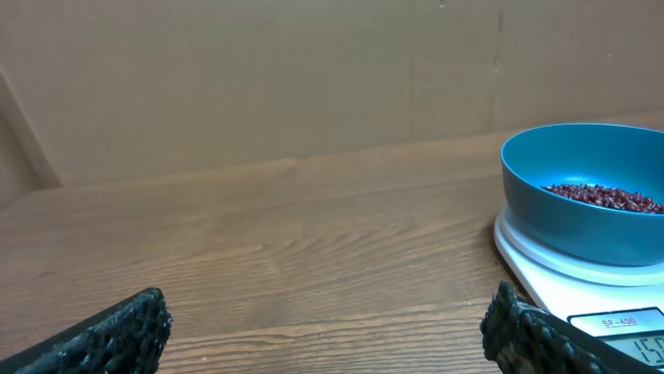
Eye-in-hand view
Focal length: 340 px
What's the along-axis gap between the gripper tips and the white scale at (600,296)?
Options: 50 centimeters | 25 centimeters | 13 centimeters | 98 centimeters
13 centimeters
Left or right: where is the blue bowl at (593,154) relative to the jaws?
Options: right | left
right
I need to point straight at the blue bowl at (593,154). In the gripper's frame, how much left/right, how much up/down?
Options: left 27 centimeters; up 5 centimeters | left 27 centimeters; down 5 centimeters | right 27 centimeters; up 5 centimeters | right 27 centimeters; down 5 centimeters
right 27 centimeters; down 5 centimeters
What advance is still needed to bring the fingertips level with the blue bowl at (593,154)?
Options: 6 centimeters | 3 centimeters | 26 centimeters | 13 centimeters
26 centimeters
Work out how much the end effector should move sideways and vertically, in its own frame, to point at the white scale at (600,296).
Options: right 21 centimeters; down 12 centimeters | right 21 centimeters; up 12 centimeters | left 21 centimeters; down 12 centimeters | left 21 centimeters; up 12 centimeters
right 21 centimeters; down 12 centimeters
